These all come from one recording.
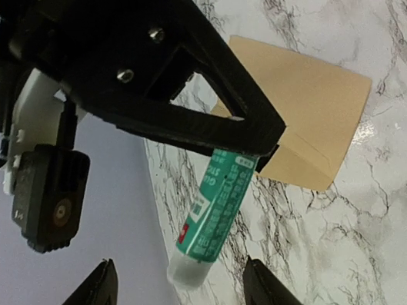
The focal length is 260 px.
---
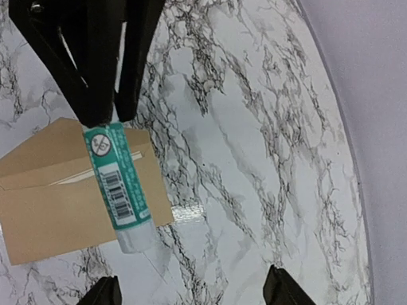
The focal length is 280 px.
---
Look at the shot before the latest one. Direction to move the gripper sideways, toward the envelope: right.
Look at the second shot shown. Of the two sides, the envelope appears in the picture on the left.
